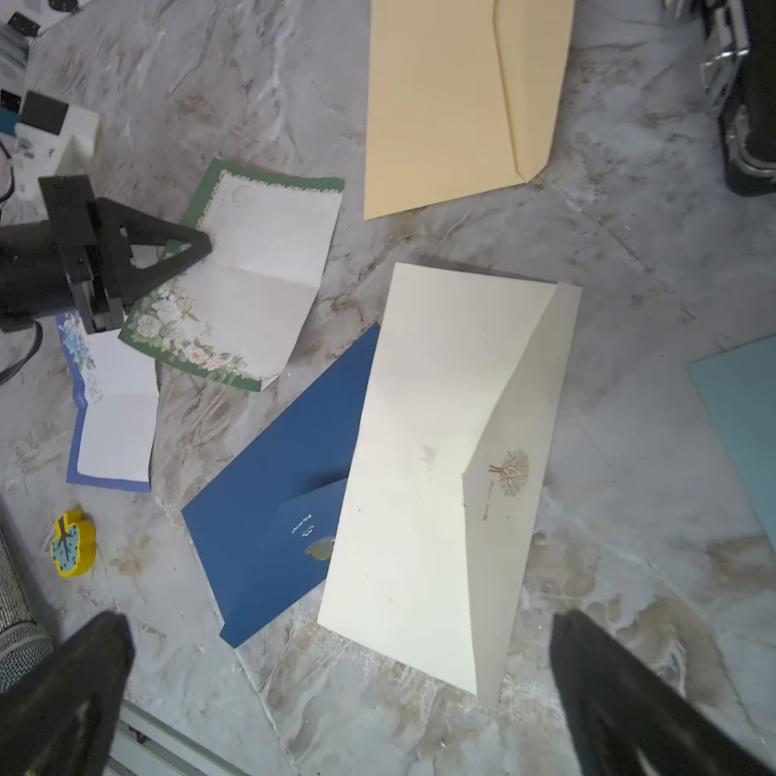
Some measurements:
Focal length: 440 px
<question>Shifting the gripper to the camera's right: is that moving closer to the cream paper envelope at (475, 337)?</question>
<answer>yes</answer>
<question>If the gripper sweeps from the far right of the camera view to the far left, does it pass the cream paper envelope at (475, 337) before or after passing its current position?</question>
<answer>before</answer>
